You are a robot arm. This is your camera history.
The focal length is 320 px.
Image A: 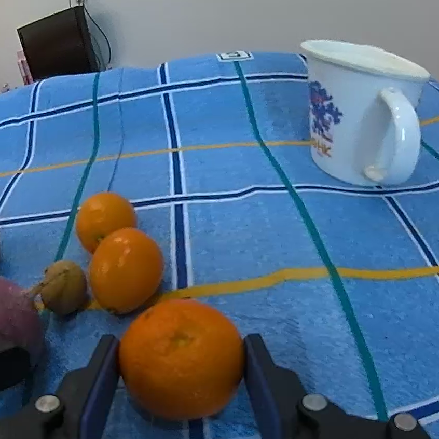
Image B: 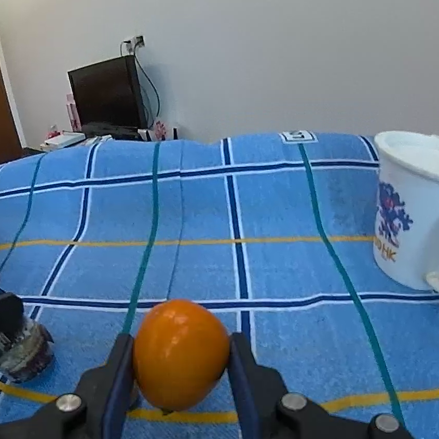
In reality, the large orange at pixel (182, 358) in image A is 4.4 centimeters wide.
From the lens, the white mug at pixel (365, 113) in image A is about 16.4 centimeters away.
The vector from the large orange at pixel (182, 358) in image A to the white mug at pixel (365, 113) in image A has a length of 18.7 centimeters.
